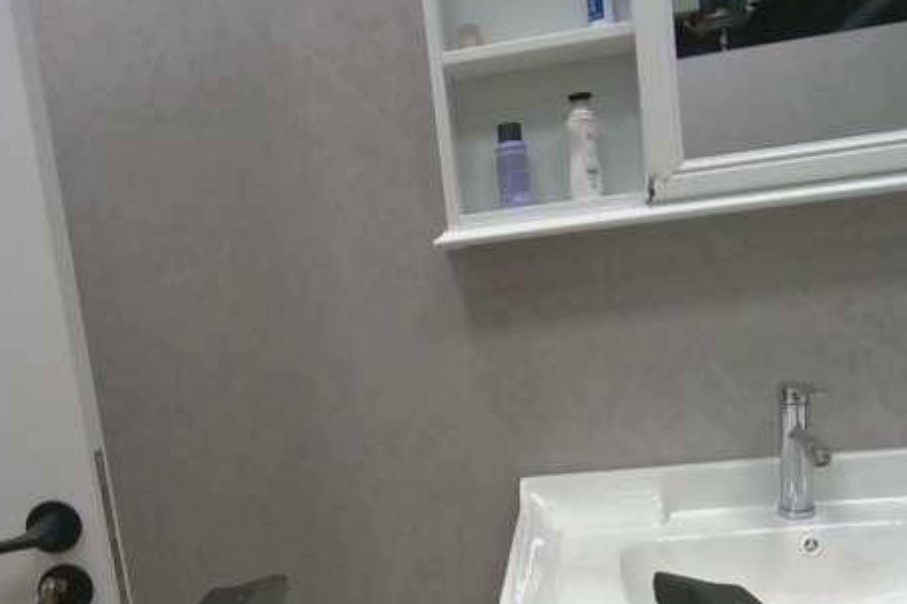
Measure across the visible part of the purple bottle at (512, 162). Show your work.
Real size: about 8.0 cm
Edge pixels: (509, 123), (516, 205)
Size in pixels = sqrt((516 - 509)^2 + (205 - 123)^2) = 82 px
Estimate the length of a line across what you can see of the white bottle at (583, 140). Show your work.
Real size: about 10.2 cm
Edge pixels: (581, 93), (587, 197)
Size in pixels = sqrt((587 - 581)^2 + (197 - 93)^2) = 104 px
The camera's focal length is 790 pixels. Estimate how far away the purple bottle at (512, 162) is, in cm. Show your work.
Depth = focal length * real size / size in pixels = 790 * 8.0 / 82 = 77.1 cm
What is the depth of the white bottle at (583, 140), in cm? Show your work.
Depth = focal length * real size / size in pixels = 790 * 10.2 / 104 = 77.5 cm
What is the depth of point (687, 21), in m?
0.793
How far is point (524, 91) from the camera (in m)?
0.818
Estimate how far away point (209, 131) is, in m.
0.896
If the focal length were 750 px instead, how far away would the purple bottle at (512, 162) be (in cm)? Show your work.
Depth = focal length * real size / size in pixels = 750 * 8.0 / 82 = 73.2 cm
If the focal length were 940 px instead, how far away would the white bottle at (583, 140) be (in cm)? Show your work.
Depth = focal length * real size / size in pixels = 940 * 10.2 / 104 = 92.2 cm
